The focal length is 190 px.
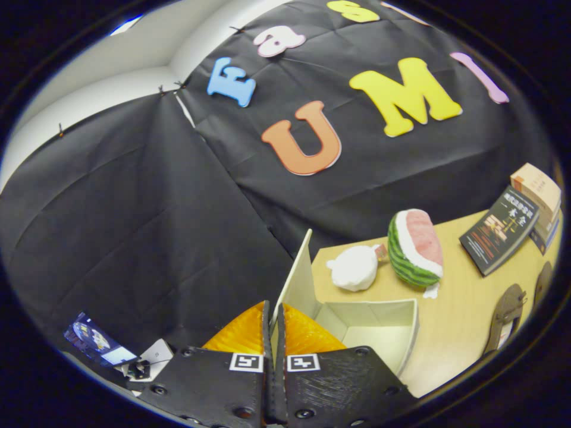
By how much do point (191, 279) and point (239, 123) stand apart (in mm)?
913

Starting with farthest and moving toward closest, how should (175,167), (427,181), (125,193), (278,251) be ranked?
(278,251) → (175,167) → (125,193) → (427,181)

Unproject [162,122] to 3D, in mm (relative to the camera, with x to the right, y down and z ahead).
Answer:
(-683, -591, 781)

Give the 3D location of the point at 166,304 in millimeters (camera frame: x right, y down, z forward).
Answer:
(-577, 503, 692)

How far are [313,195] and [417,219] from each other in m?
0.492

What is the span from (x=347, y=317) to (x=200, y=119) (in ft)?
3.957

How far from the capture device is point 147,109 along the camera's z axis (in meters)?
0.718

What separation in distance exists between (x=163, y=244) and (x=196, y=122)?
2.554 ft

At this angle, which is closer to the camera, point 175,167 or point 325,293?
point 325,293

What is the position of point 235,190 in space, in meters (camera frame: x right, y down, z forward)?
(-0.264, -0.143, 0.982)

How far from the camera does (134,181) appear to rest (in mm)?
682

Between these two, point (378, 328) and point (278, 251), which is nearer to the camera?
point (378, 328)

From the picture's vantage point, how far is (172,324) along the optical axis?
68.5cm

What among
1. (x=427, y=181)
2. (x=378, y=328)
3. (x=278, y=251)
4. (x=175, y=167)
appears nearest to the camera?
(x=378, y=328)

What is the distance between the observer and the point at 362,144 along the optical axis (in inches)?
25.29

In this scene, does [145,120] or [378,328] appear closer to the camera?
[378,328]

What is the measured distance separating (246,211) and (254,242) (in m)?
0.192

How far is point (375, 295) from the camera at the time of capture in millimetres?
466

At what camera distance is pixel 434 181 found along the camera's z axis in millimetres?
552

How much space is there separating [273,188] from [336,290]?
0.609 meters

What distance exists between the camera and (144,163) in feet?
2.359

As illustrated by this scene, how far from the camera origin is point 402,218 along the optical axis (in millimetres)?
478

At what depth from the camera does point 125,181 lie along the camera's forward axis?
25.66 inches
